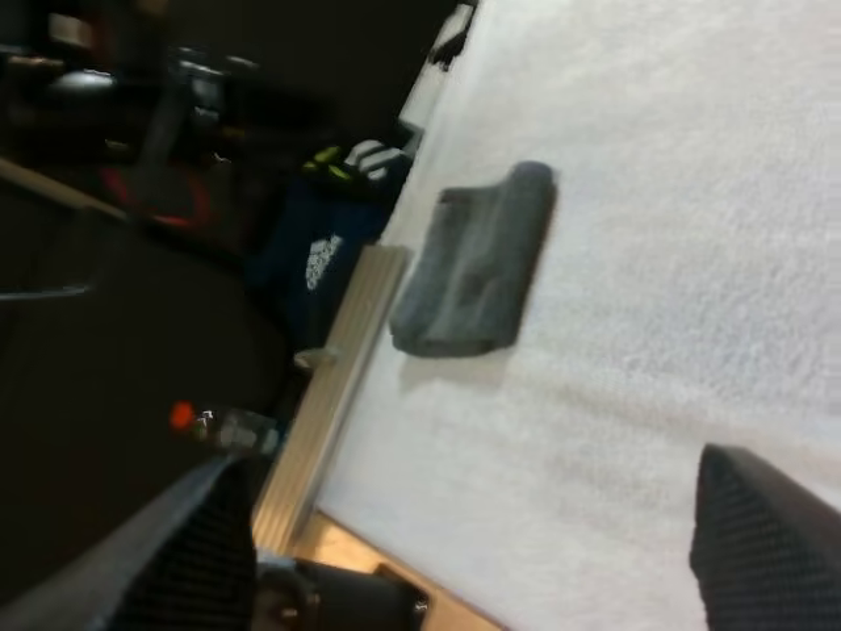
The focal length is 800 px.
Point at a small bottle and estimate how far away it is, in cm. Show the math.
Location: (238, 430)
Edges: (221, 448), (230, 408)
Size in the image = √((230 − 221)² + (448 − 408)²) = 41 px
Real size ≈ 6.8 cm
Distance = focal length × real size / size in the image = 800 × 6.8 / 41 = 132.7 cm
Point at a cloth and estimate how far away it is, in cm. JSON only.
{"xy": [523, 473], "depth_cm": 53.5}
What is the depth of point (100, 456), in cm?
132.3
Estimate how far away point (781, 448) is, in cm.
39.4
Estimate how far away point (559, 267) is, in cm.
59.0
